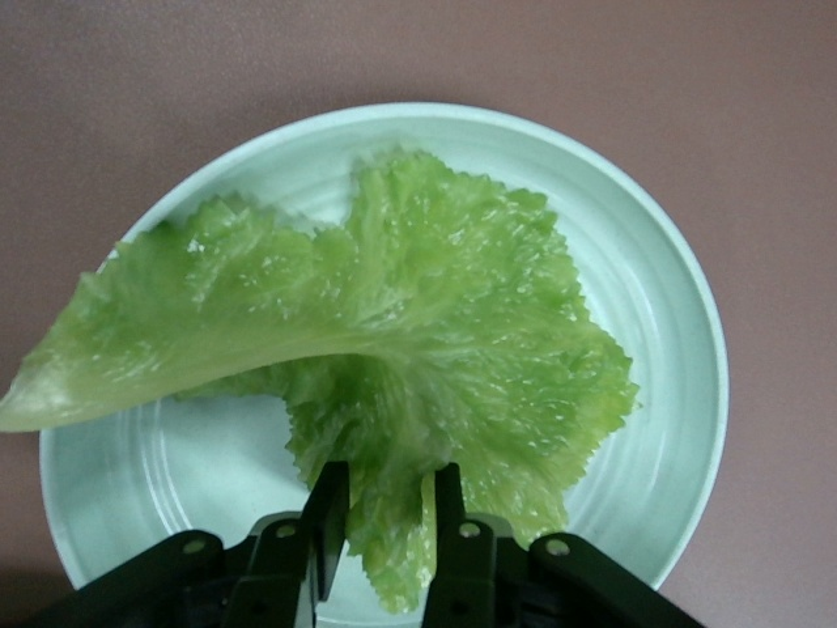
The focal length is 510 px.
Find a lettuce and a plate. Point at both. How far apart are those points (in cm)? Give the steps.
Lettuce: at (423, 334), depth ≈ 13.4 cm
Plate: at (164, 467), depth ≈ 14.7 cm
Offset in the image plane ≈ 8.5 cm
Depth offset = 14.7 − 13.4 = 1.3 cm
Distance = √(offset in the image plane² + depth offset²) = √(8.5² + 1.3²) = 8.6 cm
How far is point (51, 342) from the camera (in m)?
0.11
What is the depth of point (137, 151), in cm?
13.7
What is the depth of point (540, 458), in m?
0.15
